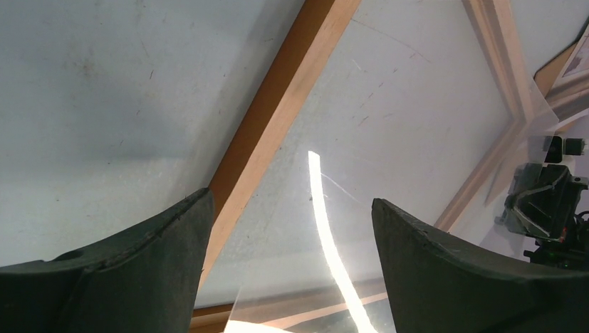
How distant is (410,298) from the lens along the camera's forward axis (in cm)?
10.0

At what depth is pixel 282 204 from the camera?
225 millimetres

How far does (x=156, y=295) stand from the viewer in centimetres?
9.0

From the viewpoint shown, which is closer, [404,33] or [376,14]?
[376,14]

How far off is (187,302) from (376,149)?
7.74 inches

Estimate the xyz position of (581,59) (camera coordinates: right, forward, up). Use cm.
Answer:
(45.9, 48.6, 17.1)

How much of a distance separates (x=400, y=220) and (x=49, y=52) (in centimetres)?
13.7

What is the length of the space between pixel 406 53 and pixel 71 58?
201 mm

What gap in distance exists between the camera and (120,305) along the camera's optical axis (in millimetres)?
71

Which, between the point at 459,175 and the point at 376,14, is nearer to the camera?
the point at 376,14

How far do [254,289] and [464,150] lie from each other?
312mm

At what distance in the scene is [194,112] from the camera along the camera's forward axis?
0.148m

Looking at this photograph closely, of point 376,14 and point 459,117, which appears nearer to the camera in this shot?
point 376,14

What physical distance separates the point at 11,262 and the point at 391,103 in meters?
0.246

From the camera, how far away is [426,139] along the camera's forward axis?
311 millimetres

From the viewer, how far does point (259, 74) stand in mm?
159

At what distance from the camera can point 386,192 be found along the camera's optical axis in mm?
317

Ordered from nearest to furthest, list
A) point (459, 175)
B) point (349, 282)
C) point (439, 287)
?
1. point (439, 287)
2. point (349, 282)
3. point (459, 175)

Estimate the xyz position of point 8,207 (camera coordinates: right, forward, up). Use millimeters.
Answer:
(-115, 122, -16)

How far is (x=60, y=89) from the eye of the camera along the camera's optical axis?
112mm

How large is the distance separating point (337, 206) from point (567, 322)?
8.89 inches

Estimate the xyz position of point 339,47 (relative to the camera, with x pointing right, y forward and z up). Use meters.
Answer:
(0.027, 0.181, 0.071)

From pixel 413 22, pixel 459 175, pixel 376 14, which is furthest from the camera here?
pixel 459 175
